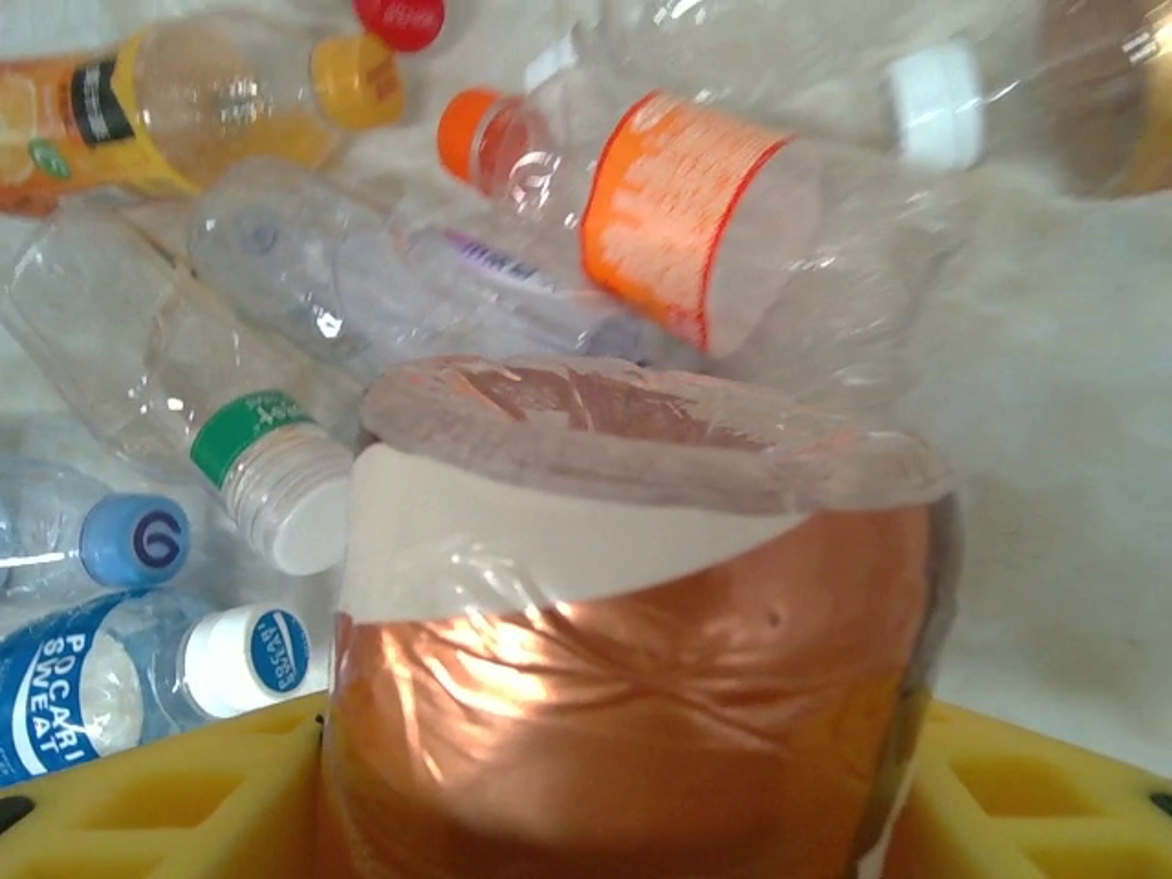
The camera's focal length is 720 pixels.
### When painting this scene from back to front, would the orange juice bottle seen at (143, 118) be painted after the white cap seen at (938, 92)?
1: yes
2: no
2

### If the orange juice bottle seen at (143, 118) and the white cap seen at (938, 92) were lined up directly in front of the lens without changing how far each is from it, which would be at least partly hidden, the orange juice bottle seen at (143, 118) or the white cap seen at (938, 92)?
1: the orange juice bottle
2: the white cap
1

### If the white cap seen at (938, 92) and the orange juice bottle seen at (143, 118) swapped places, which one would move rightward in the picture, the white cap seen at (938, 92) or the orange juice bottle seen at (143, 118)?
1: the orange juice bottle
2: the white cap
1

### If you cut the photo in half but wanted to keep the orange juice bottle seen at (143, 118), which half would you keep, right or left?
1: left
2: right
1

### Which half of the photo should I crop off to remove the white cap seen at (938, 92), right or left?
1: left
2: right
2

